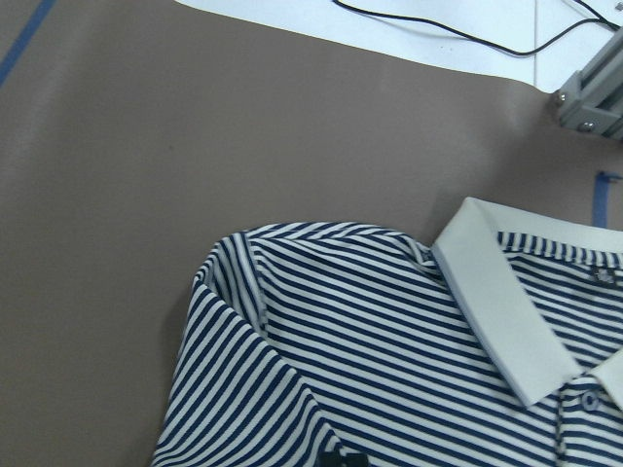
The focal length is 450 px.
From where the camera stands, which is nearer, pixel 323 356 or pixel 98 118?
pixel 323 356

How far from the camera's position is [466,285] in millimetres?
256

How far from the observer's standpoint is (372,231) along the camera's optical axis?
10.50 inches

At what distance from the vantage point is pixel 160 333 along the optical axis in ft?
0.78

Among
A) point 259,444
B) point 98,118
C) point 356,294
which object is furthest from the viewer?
point 98,118

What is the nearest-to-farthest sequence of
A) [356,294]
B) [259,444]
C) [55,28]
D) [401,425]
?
[259,444] → [401,425] → [356,294] → [55,28]

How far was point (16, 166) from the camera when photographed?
0.26 m

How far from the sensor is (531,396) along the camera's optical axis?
24.2cm

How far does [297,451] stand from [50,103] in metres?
0.25

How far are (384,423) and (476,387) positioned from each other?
5.6cm

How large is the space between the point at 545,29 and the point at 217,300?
1.618ft

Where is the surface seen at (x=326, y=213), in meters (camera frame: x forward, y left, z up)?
(0.274, -0.009, 0.014)

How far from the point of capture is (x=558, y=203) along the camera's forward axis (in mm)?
294

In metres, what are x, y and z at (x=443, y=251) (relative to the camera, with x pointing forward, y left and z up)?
(0.261, -0.076, -0.009)

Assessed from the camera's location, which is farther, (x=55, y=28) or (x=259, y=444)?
(x=55, y=28)

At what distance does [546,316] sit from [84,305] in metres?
0.26

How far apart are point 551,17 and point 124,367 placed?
1.847 ft

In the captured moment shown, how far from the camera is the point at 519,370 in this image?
24.5cm

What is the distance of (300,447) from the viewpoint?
0.19 meters

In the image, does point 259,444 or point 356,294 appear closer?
point 259,444

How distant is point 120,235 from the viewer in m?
0.26

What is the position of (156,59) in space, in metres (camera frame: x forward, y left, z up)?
(0.304, 0.105, 0.119)

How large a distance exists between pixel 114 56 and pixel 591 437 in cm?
36.4
